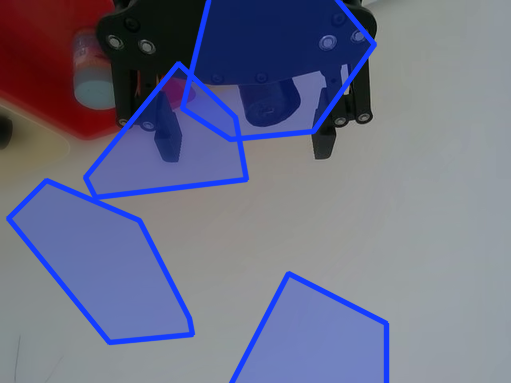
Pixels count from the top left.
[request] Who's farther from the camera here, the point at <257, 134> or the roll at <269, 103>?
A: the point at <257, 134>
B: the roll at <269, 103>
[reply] A
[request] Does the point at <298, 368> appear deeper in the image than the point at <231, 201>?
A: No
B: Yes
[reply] A
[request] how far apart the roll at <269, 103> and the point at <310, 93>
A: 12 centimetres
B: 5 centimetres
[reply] A
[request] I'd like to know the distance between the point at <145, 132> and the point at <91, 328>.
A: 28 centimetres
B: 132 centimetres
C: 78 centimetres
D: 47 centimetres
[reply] A
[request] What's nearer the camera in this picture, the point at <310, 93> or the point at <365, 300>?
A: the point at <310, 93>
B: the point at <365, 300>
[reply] B
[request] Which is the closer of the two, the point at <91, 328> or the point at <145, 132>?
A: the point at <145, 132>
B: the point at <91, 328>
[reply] B
